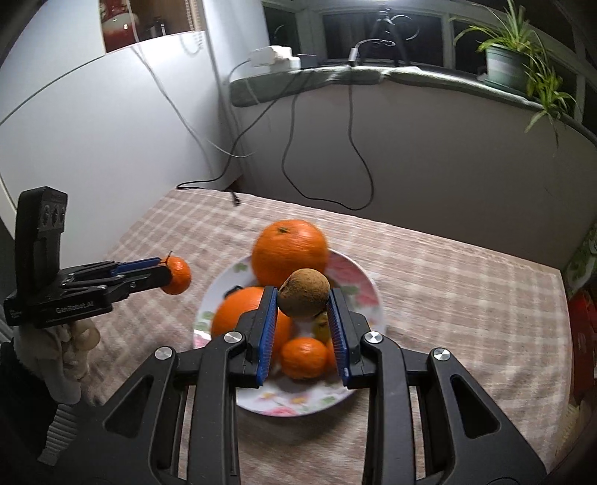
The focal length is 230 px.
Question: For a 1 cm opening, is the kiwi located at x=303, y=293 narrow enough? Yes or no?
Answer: No

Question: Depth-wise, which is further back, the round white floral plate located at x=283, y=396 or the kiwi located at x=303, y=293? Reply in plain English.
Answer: It would be the round white floral plate.

